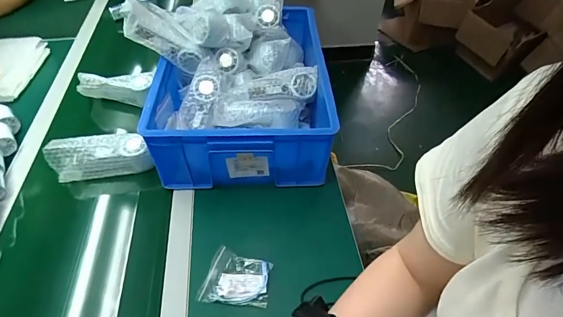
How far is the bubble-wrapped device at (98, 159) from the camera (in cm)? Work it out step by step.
Opposite edges: (47, 163), (147, 148)
True span: about 20.8 cm
Span in the image = sqrt((147 - 47)^2 + (163 - 148)^2) = 101 px
Focal length: about 340 px
Depth = focal length * true span / span in the image = 340 * 20.8 / 101 = 70.0 cm
